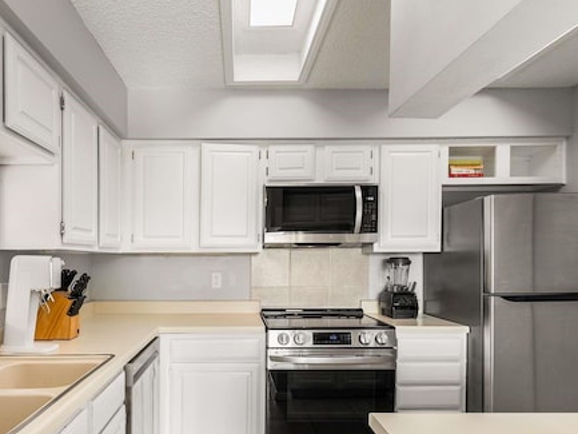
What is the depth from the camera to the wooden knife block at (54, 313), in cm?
218.9
